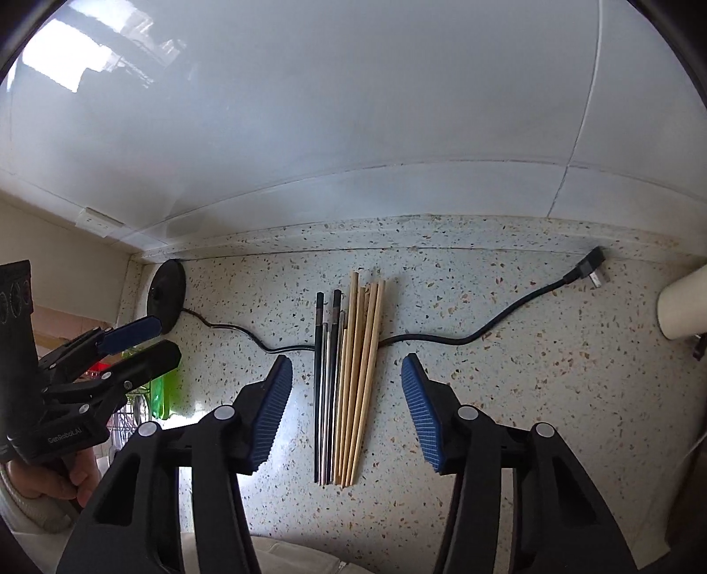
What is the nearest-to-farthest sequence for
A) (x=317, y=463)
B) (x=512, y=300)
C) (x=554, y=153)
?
(x=554, y=153), (x=512, y=300), (x=317, y=463)

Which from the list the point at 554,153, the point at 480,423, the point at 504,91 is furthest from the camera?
the point at 554,153

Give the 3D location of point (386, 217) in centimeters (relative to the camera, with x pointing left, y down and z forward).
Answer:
(-3.7, -7.9, 26.6)

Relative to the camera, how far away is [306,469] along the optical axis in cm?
28.6

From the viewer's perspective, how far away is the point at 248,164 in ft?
0.66

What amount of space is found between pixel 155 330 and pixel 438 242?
263 millimetres

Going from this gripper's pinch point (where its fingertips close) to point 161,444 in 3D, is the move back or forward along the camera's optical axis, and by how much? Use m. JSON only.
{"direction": "back", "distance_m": 0.071}

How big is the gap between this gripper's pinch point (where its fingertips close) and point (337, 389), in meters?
0.17

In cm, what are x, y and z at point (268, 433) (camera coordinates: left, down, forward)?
(2.7, 4.7, 8.1)

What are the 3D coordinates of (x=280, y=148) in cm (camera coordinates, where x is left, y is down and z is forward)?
(5.2, -11.1, 17.9)

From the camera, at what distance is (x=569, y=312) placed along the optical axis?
21.0cm

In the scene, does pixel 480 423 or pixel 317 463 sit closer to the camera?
pixel 480 423

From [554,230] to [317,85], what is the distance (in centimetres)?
22.9

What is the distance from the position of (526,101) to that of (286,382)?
194mm

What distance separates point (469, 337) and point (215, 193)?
297 mm

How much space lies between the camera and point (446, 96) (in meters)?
0.12

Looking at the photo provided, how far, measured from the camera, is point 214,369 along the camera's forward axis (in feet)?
1.26

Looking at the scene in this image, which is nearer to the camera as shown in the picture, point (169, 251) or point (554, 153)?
point (554, 153)

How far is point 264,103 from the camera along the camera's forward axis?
0.13 m

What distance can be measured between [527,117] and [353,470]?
0.35 meters

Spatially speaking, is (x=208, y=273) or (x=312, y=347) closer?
(x=312, y=347)

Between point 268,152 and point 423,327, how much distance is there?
21.7 cm

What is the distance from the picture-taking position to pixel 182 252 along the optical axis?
442 mm

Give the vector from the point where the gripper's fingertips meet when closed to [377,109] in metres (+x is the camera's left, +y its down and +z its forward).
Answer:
(-0.015, -0.148, 0.005)

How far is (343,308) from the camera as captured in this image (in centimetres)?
31.4

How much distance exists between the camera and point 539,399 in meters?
0.21

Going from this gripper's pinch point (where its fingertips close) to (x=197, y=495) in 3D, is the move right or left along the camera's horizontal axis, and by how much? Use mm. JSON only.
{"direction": "left", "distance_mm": 36}
